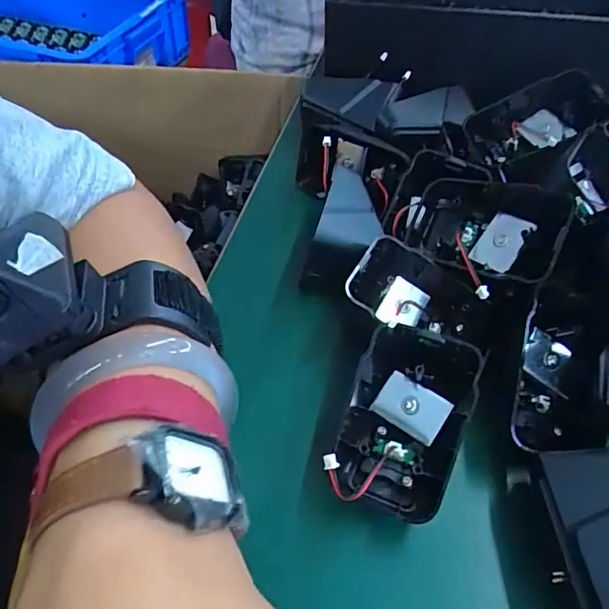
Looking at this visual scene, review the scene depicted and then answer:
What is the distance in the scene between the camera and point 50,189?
0.667ft

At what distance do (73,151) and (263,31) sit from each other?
2.083 feet

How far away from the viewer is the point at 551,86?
0.910ft

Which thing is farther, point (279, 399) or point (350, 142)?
point (350, 142)

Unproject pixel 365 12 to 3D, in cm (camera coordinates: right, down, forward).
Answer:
(3.7, -17.9, 30.1)

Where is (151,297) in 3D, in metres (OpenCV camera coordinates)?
(-0.055, -0.003, 0.177)

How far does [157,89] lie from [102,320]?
20.99 inches

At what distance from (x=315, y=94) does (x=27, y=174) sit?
0.20 metres

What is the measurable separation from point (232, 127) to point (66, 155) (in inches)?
18.12

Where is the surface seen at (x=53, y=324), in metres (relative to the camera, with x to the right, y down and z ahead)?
(-0.076, 0.006, 0.148)

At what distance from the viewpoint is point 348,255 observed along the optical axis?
242mm

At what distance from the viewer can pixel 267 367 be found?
233 mm

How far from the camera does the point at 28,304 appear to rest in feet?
0.47

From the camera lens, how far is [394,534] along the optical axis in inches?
7.79

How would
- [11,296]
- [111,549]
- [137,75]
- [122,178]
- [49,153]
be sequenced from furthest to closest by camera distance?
1. [137,75]
2. [122,178]
3. [49,153]
4. [11,296]
5. [111,549]

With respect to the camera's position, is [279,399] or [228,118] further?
[228,118]

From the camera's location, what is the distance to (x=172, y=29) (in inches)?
40.97

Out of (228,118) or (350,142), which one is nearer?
(350,142)

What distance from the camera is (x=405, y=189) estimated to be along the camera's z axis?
0.870ft

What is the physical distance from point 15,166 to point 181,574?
15.9cm

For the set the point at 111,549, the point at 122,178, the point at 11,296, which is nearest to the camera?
the point at 111,549

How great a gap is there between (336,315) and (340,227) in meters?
0.04

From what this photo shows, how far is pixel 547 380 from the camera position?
0.21 m
